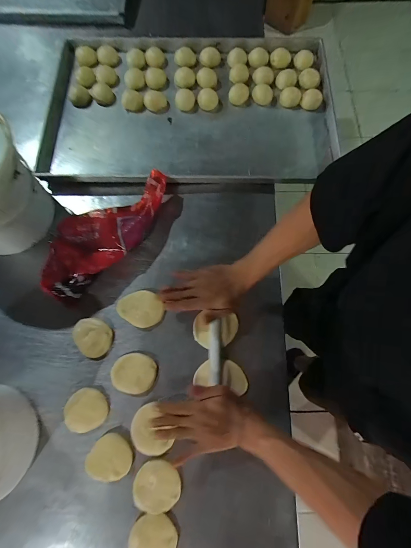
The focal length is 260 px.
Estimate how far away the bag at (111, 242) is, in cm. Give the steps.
Edges: (40, 287), (164, 174)
Actual size ≈ 35.5 cm
Apparent size = √((164 − 40)² + (287 − 174)²) = 168 px
Depth = focal length × actual size / apparent size = 260 × 35.5 / 168 = 54.9 cm
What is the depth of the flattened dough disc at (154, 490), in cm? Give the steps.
Edges: (157, 459), (157, 514)
Actual size ≈ 9.2 cm
Apparent size = 514 − 459 = 55 px
Depth = focal length × actual size / apparent size = 260 × 9.2 / 55 = 43.5 cm
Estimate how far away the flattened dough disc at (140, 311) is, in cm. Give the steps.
Edges: (116, 309), (165, 309)
Actual size ≈ 10.1 cm
Apparent size = 165 − 116 = 49 px
Depth = focal length × actual size / apparent size = 260 × 10.1 / 49 = 53.6 cm
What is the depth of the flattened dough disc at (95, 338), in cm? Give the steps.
Edges: (72, 337), (114, 337)
Actual size ≈ 8.3 cm
Apparent size = 114 − 72 = 42 px
Depth = focal length × actual size / apparent size = 260 × 8.3 / 42 = 51.4 cm
